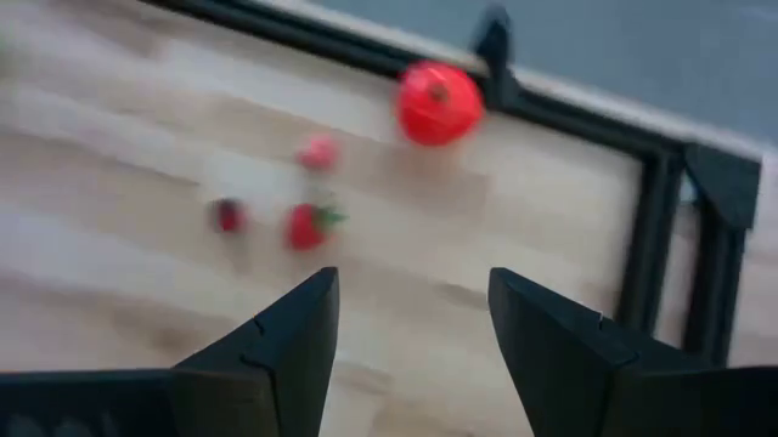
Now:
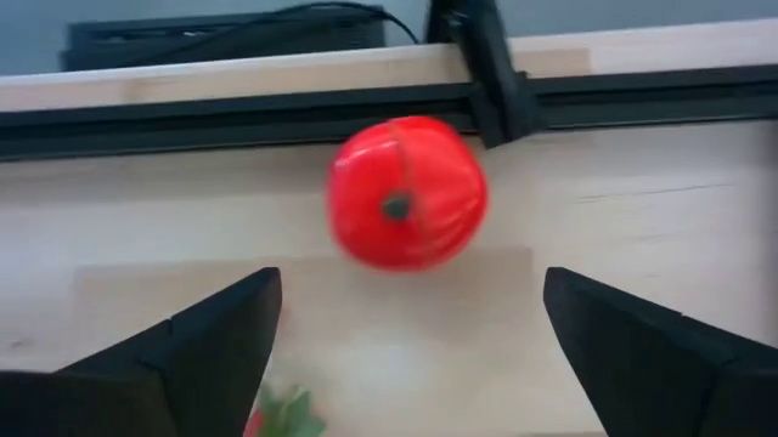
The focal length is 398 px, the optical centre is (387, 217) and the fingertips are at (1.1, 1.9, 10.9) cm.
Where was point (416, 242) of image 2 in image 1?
[437, 124]
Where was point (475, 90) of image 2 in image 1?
[488, 77]
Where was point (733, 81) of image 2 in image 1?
[626, 129]
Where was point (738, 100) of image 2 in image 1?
[623, 136]
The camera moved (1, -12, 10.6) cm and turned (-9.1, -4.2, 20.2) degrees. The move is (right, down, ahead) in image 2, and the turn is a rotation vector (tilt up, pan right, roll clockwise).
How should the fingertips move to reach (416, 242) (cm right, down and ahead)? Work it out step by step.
Match in image 1: (437, 124)
Lens distortion: small
Corrected for the turn = (437, 124) rotated by (9.1, 4.2, -20.2) degrees = (421, 36)
Parallax in y = 36 - 242 = -206 px
Pixels from centre = 36 - 217 = -181 px
Depth = (focal length * move down - pixels from centre * move ahead) / parallax = (398 * (-12) - (-181) * 10.6) / (-206) = (-4776 - (-1918.6)) / (-206) = -2857.4 / (-206) = 13.9 cm
Right of the camera = (x - centre x) * depth / focal length = (416 - 387) * 13.9 / 398 = 1.0 cm
Down from the camera = (y - centre y) * depth / focal length = (242 - 217) * 13.9 / 398 = 0.9 cm
From the fingertips = (right, down, depth) - fingertips = (1.0, 0.9, 13.9) - (1.1, 1.9, 10.9) = (-0.1, -1.0, 3.0) cm
Is that point where the fingertips would close? no
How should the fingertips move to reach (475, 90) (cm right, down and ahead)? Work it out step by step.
Match in image 1: (488, 77)
Lens distortion: small
Corrected for the turn = (488, 77) rotated by (9.1, 4.2, -20.2) degrees = (456, -36)
Parallax in y = -36 - 90 = -126 px
Pixels from centre = -36 - 217 = -253 px
Depth = (focal length * move down - pixels from centre * move ahead) / parallax = (398 * (-12) - (-253) * 10.6) / (-126) = (-4776 - (-2681.8)) / (-126) = -2094.2 / (-126) = 16.6 cm
Right of the camera = (x - centre x) * depth / focal length = (475 - 387) * 16.6 / 398 = 3.7 cm
Down from the camera = (y - centre y) * depth / focal length = (90 - 217) * 16.6 / 398 = -5.3 cm
From the fingertips = (right, down, depth) - fingertips = (3.7, -5.3, 16.6) - (1.1, 1.9, 10.9) = (2.6, -7.2, 5.7) cm
Is that point where the fingertips would close? no
